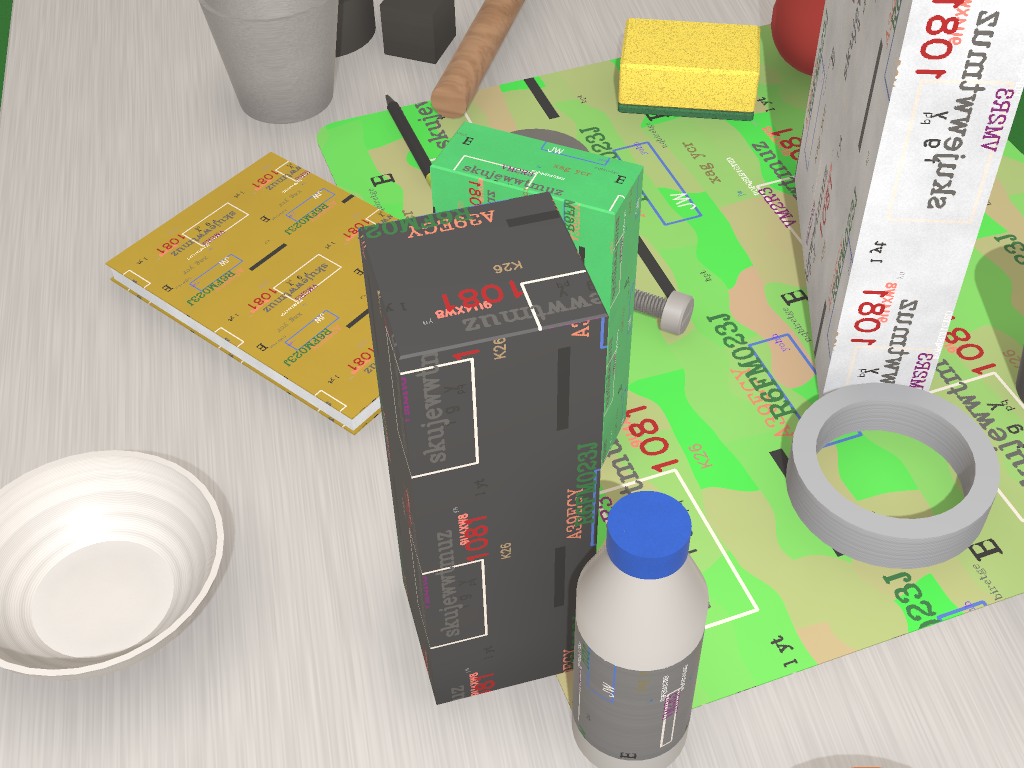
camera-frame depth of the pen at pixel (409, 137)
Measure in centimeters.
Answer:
86.0
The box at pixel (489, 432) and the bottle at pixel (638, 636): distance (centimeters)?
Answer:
9.5
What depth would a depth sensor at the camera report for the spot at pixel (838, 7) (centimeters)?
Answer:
70.3
